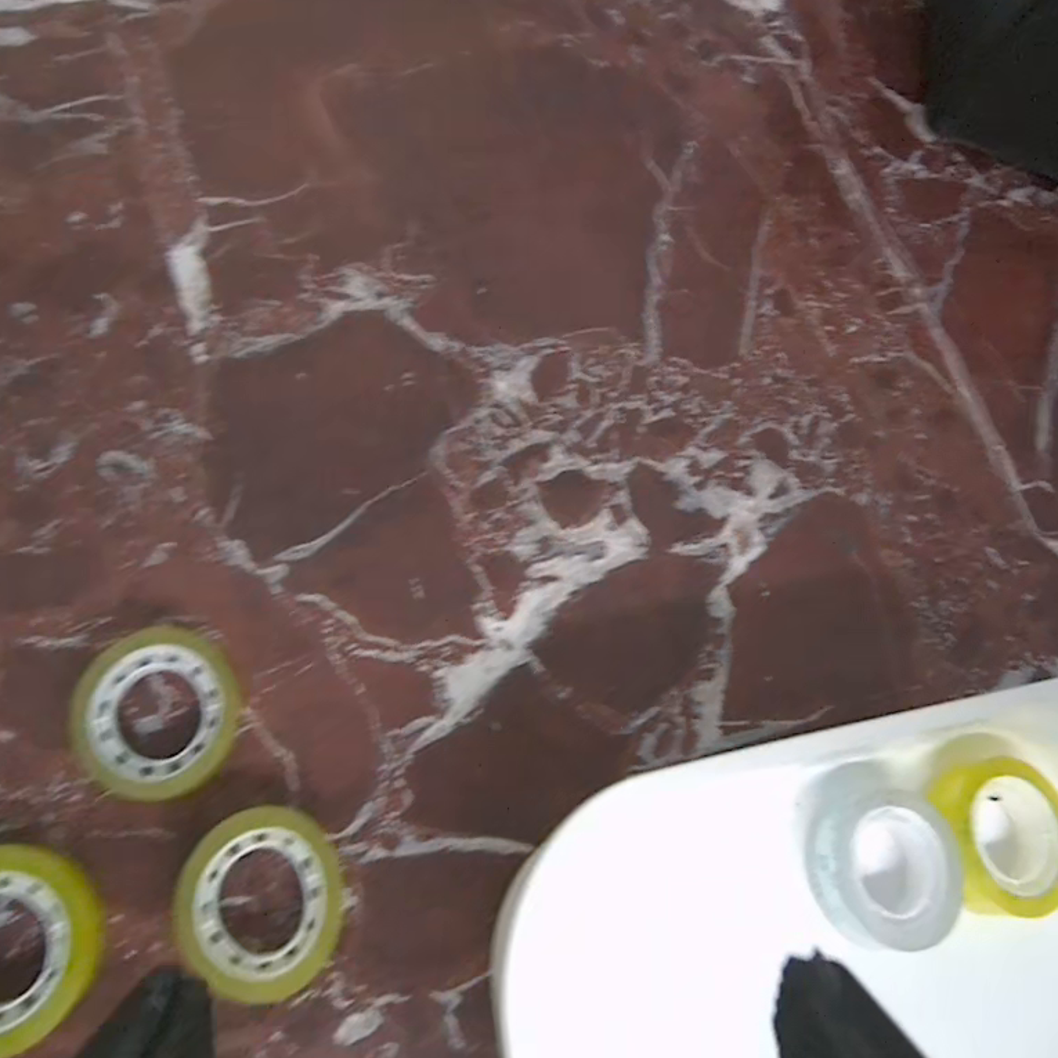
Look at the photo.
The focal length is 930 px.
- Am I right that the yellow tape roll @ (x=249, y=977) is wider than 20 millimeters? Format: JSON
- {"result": true}
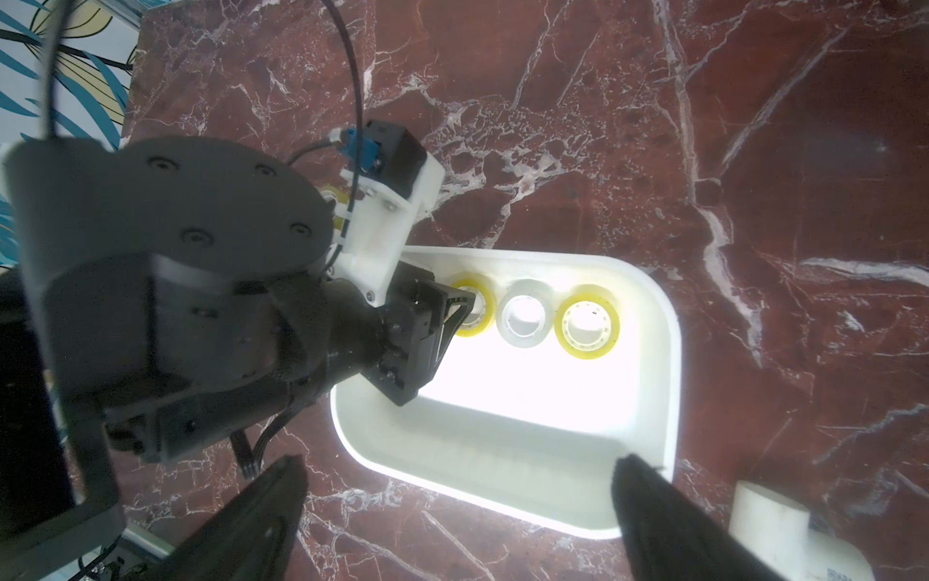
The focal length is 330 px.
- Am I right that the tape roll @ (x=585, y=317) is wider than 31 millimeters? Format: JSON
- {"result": true}
